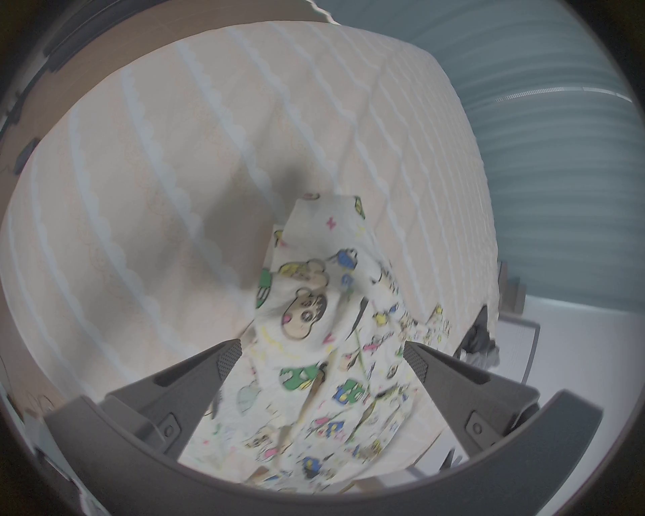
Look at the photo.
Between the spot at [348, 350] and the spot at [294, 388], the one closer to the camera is the spot at [294, 388].
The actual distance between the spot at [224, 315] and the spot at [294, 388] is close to 11.0 cm.
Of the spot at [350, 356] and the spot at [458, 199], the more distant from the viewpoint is the spot at [458, 199].
